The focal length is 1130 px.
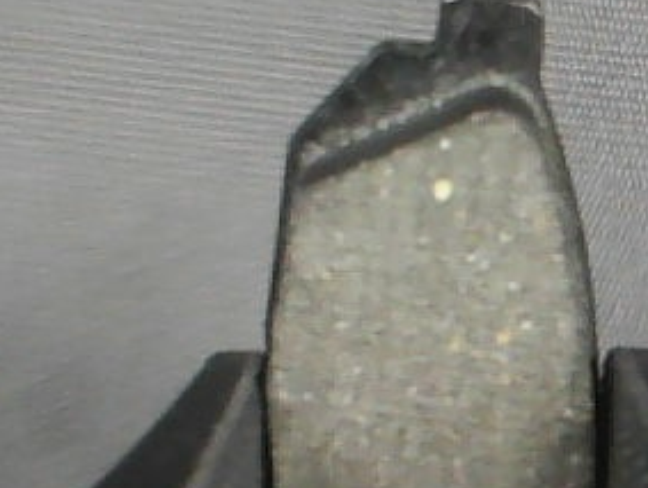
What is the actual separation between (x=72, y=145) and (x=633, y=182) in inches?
5.18

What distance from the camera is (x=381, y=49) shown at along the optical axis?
0.121 meters

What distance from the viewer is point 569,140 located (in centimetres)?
25.4

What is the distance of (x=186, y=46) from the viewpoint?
0.268 metres

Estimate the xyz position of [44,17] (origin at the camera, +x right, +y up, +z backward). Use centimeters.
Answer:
(-6.6, 5.4, -27.3)

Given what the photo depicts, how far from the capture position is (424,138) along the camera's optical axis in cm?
11.4

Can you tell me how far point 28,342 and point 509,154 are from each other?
0.625 feet

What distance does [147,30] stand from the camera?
26.9 centimetres

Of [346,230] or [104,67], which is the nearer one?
[346,230]

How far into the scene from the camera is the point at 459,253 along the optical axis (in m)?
0.114

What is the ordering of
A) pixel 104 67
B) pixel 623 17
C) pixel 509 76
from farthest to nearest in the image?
pixel 104 67 → pixel 623 17 → pixel 509 76

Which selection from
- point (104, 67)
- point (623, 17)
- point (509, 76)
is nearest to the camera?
point (509, 76)

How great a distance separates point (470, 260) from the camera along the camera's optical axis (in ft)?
0.373

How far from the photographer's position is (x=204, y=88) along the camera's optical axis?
0.879 feet

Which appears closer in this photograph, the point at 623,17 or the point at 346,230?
the point at 346,230

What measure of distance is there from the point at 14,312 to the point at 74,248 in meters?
0.021

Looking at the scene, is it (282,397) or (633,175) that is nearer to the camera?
(282,397)

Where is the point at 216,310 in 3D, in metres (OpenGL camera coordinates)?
(-0.025, -0.015, -0.271)

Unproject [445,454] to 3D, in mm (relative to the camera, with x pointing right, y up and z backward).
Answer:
(12, -21, -116)

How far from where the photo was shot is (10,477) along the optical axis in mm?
282

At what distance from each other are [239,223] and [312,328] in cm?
15.4

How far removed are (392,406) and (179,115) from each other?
16.5 centimetres
